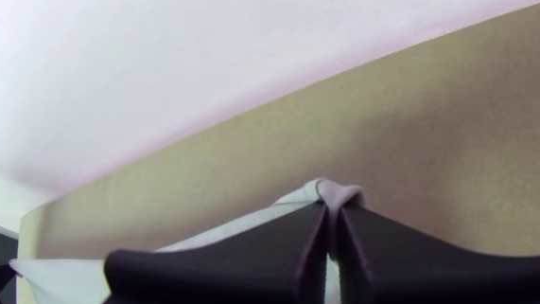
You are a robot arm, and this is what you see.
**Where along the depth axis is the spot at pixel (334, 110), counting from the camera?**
6.7 inches

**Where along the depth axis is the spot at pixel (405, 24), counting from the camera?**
6.6 inches

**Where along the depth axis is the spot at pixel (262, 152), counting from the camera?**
7.5 inches

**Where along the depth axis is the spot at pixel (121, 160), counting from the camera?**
12.2 inches

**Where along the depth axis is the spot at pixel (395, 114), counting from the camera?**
5.8 inches

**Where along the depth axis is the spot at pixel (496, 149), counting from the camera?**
4.4 inches

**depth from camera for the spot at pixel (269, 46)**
7.9 inches

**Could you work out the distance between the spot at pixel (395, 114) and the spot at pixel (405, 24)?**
2.4 inches

